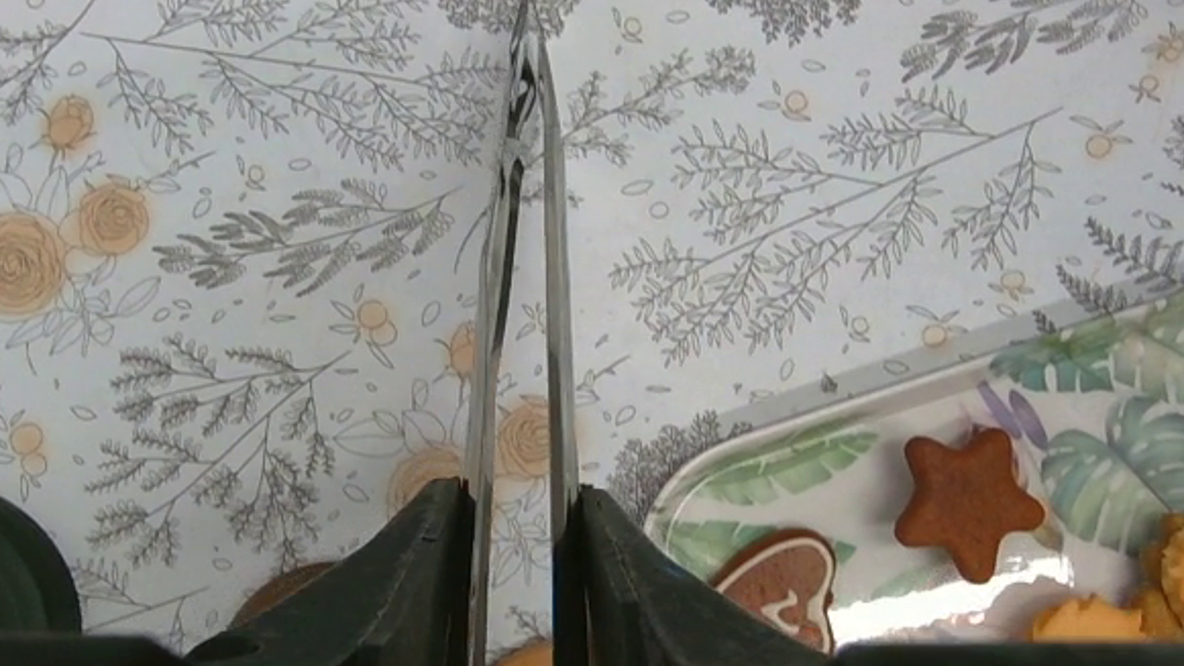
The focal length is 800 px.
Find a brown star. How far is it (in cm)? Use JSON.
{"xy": [966, 502], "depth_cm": 25.8}
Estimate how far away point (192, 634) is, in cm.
29.4
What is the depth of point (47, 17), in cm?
29.5
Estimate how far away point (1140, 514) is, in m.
0.272
